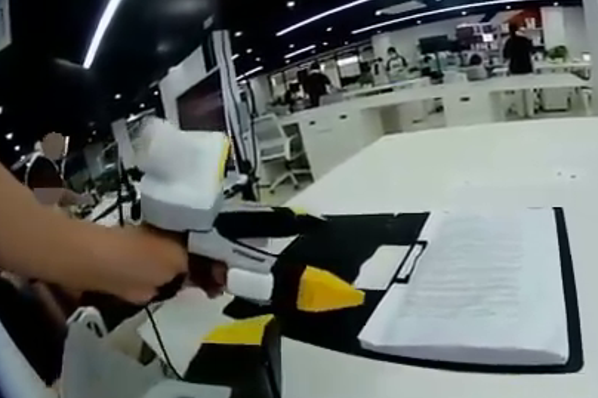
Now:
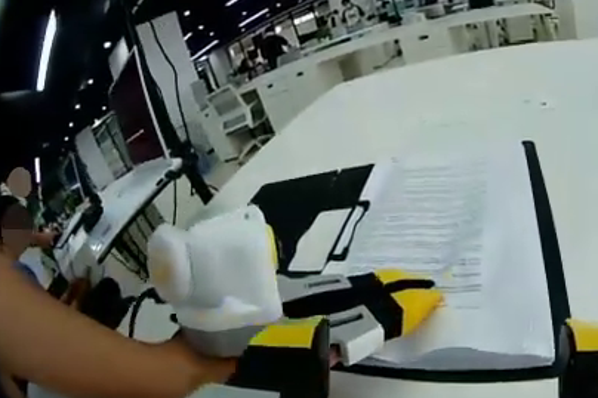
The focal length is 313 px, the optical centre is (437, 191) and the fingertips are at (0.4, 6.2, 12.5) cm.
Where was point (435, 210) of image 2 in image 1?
[479, 253]
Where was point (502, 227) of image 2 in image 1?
[534, 269]
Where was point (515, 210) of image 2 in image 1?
[544, 258]
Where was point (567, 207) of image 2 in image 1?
[584, 258]
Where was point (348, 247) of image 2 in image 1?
[410, 274]
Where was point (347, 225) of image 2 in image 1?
[407, 258]
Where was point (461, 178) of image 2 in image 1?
[500, 231]
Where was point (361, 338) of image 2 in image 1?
[423, 340]
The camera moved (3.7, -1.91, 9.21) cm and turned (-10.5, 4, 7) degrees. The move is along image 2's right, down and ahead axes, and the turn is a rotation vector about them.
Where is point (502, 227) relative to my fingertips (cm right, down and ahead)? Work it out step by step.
Match in image 1: (534, 269)
Lens distortion: too large to triangulate
Estimated depth ≈ 28.5 cm
Right of the camera ≈ 6.1 cm
Down from the camera ≈ 3.3 cm
Offset = (right, down, depth) - fingertips = (6.1, 3.3, 28.5) - (0.4, 6.2, 12.5) = (5.7, -2.9, 16.0) cm
Is that point where the fingertips would close? no
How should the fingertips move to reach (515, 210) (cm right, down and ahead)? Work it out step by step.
Match in image 1: (544, 258)
Lens distortion: too large to triangulate
Estimated depth ≈ 30.0 cm
Right of the camera ≈ 7.7 cm
Down from the camera ≈ 1.9 cm
Offset = (right, down, depth) - fingertips = (7.7, 1.9, 30.0) - (0.4, 6.2, 12.5) = (7.3, -4.3, 17.5) cm
Is that point where the fingertips would close? no
